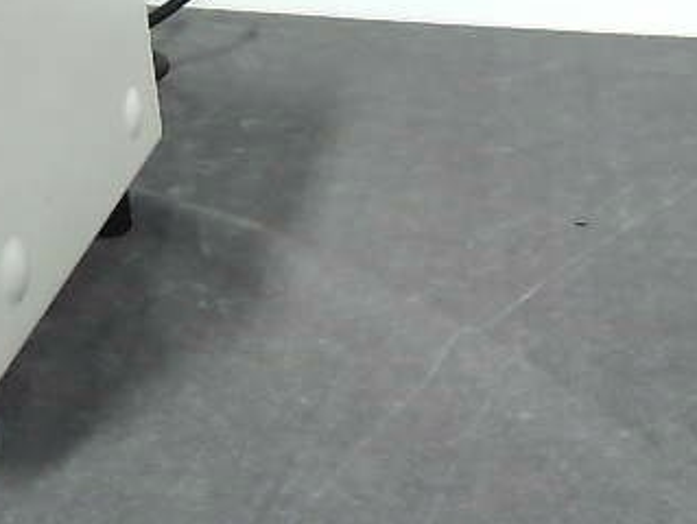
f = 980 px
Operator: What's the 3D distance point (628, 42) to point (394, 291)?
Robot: Roughly 0.373 m.
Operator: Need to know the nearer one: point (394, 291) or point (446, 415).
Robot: Closer: point (446, 415)
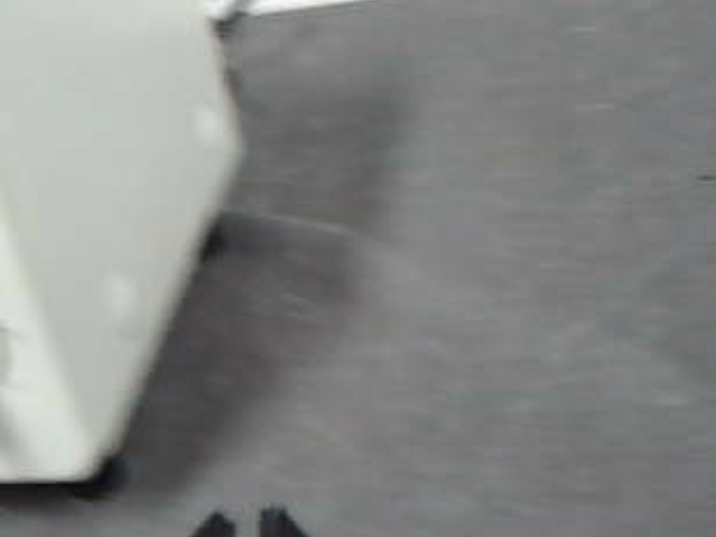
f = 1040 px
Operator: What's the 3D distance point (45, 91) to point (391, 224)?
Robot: Roughly 0.202 m.
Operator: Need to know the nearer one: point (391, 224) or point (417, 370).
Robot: Closer: point (417, 370)
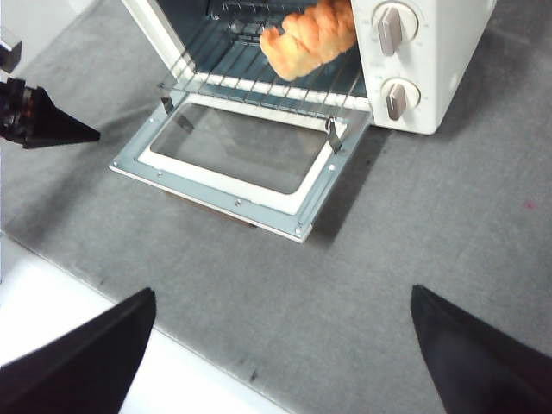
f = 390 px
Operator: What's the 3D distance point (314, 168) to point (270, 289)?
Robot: Roughly 0.135 m.
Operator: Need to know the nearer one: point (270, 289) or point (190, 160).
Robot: Closer: point (270, 289)
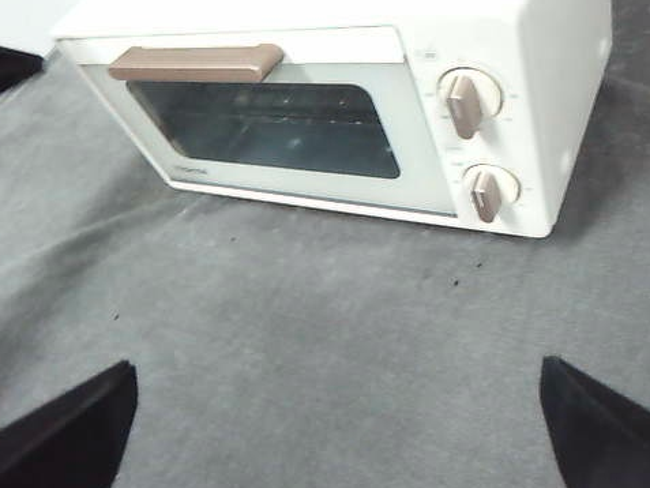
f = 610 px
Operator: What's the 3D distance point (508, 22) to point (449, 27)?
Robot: Roughly 0.030 m.
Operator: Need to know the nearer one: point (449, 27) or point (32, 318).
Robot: Closer: point (449, 27)
